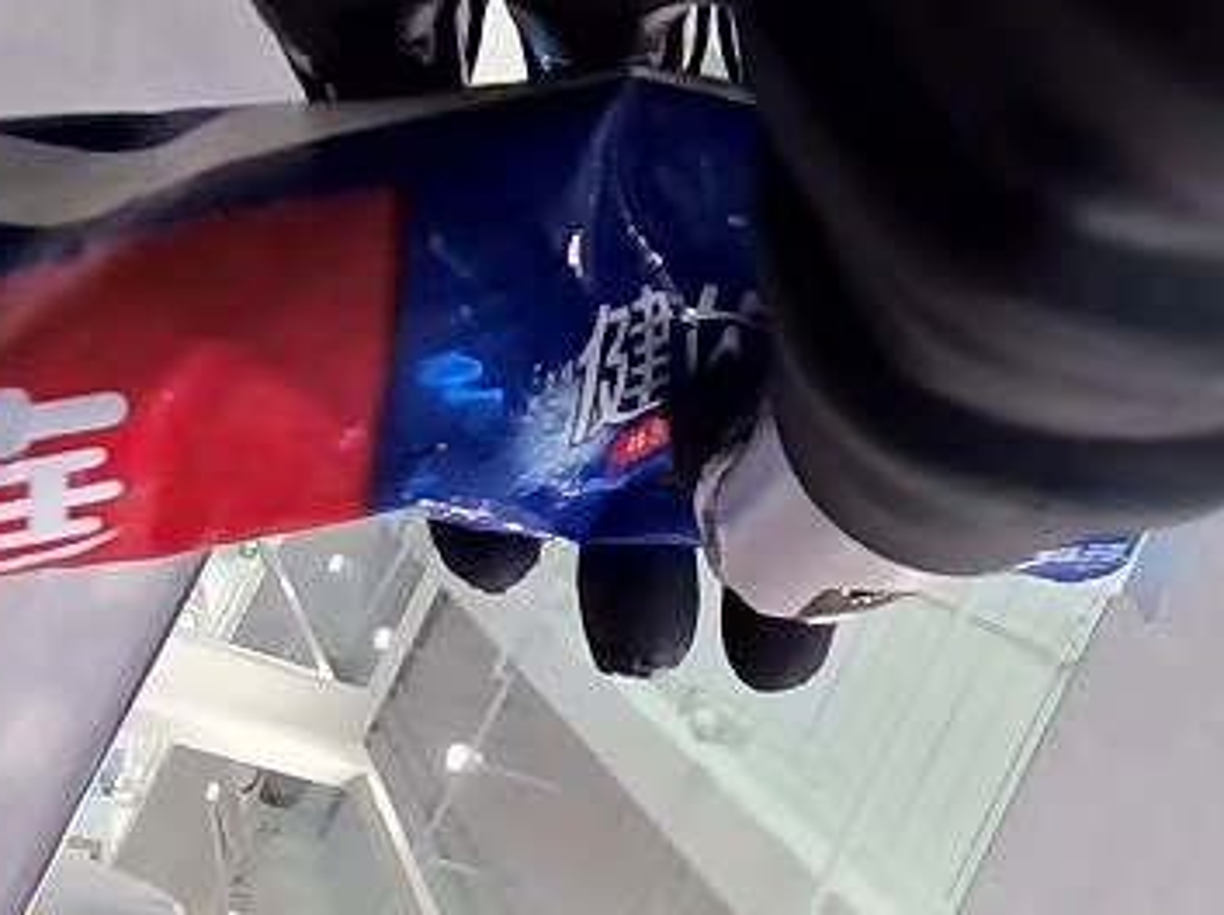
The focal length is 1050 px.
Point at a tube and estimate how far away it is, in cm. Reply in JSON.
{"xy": [36, 403], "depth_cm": 7.7}
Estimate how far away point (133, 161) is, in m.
0.087
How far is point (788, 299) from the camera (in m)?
0.082
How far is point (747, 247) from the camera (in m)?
0.101
